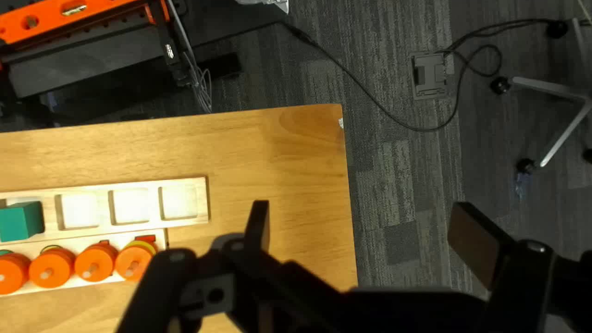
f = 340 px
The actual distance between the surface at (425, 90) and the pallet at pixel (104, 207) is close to 134 cm.
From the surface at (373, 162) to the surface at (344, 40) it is 50 cm.
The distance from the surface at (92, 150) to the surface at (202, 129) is 12 cm.
